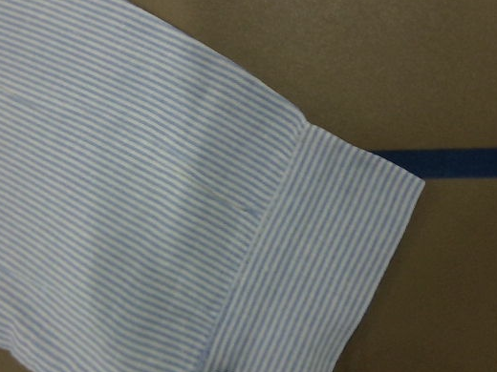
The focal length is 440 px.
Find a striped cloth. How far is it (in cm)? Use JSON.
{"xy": [157, 229], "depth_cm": 15.9}
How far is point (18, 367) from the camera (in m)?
0.168
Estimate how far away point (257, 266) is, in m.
0.154
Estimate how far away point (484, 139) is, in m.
0.146
